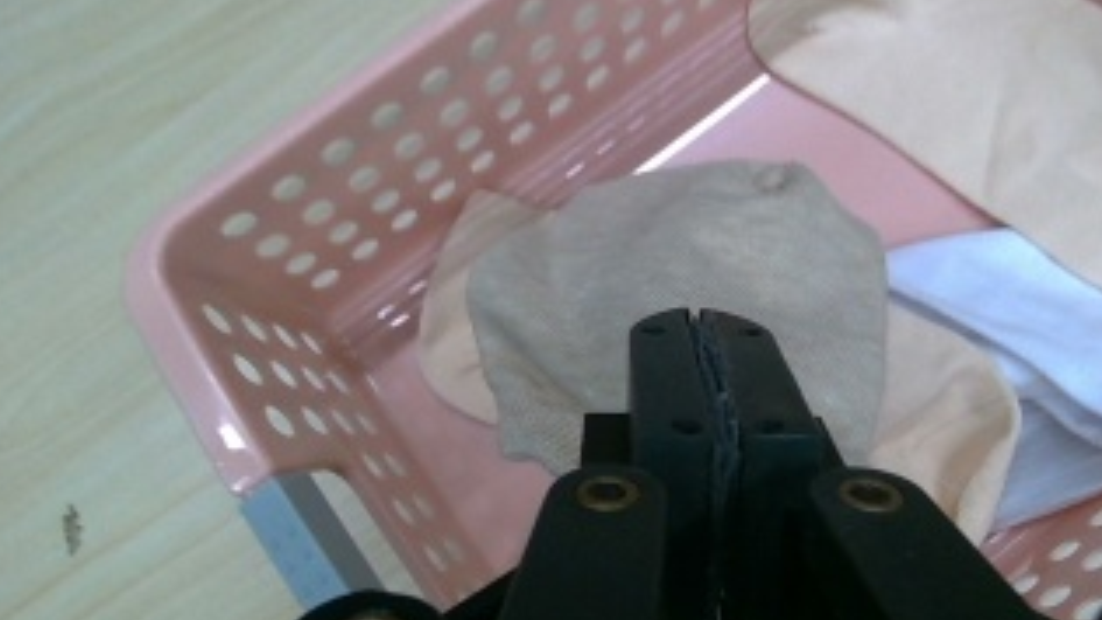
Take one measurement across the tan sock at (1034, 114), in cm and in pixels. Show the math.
Actual size: about 7.7 cm
Edge pixels: (976, 203), (1101, 13)
Size in pixels = sqrt((1101 - 976)^2 + (203 - 13)^2) = 227 px
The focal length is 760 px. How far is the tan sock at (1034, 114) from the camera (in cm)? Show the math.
Depth = focal length * actual size / size in pixels = 760 * 7.7 / 227 = 25.8 cm
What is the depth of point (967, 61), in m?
0.25
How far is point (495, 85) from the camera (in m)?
0.21
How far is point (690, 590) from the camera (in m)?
0.08
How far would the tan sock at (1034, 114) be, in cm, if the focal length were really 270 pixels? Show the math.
Depth = focal length * actual size / size in pixels = 270 * 7.7 / 227 = 9.2 cm
